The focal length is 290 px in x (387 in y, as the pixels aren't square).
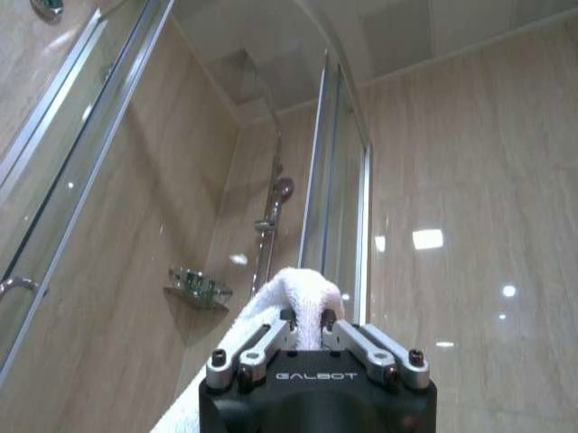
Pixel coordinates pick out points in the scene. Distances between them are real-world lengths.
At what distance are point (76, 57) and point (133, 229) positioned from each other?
1.671ft

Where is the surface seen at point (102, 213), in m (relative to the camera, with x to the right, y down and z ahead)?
(-0.715, -0.021, 1.110)

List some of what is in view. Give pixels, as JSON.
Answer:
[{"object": "towel", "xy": [302, 290]}]

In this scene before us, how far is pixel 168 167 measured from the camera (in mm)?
1404

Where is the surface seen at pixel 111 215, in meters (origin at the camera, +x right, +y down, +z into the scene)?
(-0.698, -0.017, 1.139)

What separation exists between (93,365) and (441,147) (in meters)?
1.494

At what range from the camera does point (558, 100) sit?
1100mm

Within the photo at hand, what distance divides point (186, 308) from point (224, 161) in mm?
698

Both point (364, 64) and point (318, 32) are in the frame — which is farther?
point (364, 64)

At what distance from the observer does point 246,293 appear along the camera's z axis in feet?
4.528

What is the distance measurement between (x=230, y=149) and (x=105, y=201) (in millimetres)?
846

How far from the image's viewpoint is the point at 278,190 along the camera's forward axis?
1507mm

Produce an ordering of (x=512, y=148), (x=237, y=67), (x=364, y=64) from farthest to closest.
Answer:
(x=364, y=64) → (x=237, y=67) → (x=512, y=148)

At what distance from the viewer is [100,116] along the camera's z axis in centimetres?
69.7

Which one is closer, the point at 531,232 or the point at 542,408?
the point at 542,408

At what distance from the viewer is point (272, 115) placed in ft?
5.393

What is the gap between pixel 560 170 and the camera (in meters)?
1.007

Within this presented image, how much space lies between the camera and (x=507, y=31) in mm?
1279
